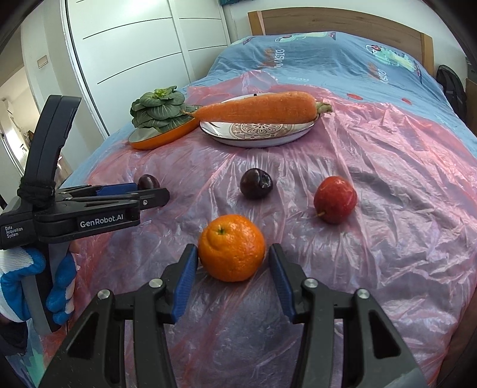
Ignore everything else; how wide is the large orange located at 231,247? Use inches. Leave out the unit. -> 1.6
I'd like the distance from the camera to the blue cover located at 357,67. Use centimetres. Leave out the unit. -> 50.9
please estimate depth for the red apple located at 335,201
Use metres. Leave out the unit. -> 0.115
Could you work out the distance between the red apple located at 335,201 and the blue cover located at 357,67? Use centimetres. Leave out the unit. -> 85.3
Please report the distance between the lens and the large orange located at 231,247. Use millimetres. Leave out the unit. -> 103
